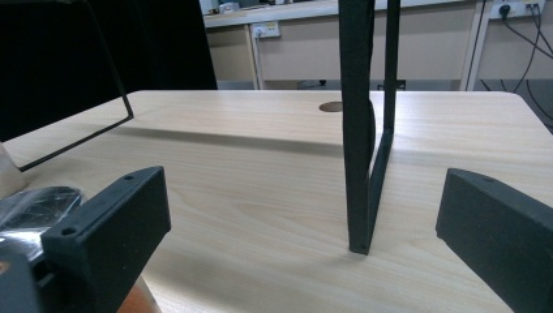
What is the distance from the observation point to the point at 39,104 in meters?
0.887

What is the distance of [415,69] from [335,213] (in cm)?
157.4

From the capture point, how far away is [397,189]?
25.9 centimetres

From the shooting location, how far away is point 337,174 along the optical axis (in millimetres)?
292

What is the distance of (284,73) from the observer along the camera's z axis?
73.91 inches

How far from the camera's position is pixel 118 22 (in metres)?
1.074

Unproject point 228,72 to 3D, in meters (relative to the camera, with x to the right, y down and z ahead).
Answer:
(-0.335, -0.597, 2.009)

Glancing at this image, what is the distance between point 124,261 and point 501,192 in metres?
0.100

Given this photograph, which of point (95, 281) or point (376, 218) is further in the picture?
point (376, 218)

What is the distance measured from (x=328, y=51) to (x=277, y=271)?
1.681 metres

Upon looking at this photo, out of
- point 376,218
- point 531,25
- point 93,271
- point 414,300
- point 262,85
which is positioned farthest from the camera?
point 262,85

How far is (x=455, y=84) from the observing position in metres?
1.506

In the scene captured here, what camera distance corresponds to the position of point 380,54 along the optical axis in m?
1.588

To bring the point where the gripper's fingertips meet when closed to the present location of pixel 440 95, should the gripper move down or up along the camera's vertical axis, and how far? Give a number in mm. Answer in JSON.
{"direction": "up", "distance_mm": 110}

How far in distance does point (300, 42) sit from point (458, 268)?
172.0cm

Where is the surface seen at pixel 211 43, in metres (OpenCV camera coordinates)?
(-0.440, -0.774, 1.939)

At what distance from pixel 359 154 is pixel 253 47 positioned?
1.805 metres

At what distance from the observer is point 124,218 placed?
71 mm

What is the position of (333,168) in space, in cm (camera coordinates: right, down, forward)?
(6.0, 1.3, 30.1)

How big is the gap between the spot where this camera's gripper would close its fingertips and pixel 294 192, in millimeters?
161

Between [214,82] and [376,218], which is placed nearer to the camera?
[376,218]

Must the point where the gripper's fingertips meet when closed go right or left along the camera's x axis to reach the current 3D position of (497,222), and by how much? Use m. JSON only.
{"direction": "right", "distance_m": 0.048}

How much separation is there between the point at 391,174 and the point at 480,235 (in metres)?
0.215

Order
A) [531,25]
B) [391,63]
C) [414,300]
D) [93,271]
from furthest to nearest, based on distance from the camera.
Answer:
[531,25] > [391,63] > [414,300] > [93,271]

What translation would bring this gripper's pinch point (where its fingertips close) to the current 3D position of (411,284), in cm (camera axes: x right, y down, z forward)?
(7.4, 7.2, 6.0)

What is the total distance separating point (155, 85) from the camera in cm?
128.3

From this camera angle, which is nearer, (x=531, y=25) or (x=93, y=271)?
(x=93, y=271)
